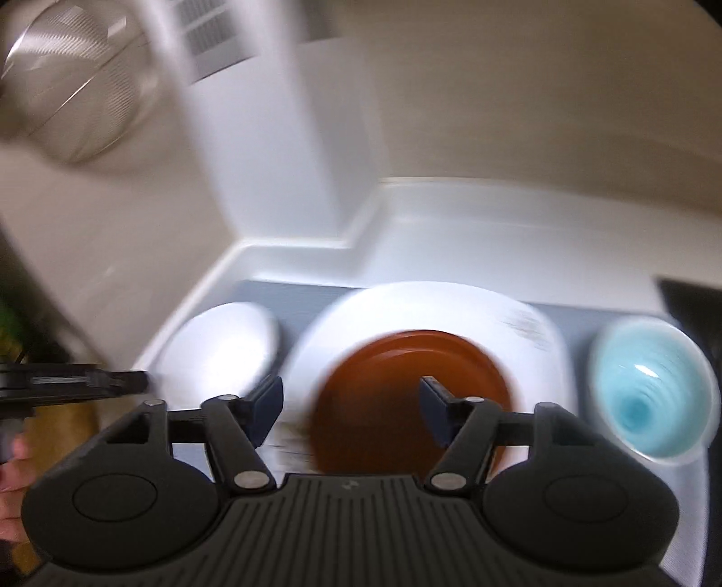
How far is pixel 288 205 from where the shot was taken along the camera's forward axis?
340 millimetres

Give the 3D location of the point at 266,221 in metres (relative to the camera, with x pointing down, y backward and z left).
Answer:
(-0.094, -0.365, 0.097)

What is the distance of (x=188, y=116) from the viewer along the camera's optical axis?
0.288 m

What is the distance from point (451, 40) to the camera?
0.266 metres

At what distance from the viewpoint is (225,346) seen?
272 mm

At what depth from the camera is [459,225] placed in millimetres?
410

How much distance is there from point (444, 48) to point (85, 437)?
0.593 metres

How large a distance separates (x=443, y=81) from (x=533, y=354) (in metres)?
0.300

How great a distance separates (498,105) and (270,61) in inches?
9.68

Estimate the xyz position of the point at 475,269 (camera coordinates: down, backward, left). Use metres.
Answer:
(-0.037, -0.346, -0.133)

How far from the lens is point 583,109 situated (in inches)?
10.15

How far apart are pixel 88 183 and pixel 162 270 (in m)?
0.123

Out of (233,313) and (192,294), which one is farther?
(192,294)

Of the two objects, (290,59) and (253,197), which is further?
(253,197)

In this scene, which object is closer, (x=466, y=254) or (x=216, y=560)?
(x=216, y=560)

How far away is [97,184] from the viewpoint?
0.219m

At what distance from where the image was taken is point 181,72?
0.817ft

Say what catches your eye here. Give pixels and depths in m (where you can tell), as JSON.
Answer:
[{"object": "light blue bowl", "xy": [650, 389]}, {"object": "brown plate", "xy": [413, 389]}, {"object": "white bowl", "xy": [221, 348], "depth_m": 0.271}, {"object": "metal strainer", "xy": [77, 86]}, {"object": "grey mat", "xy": [289, 298], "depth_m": 0.361}, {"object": "larger white flowered plate", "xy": [451, 307], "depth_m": 0.273}]
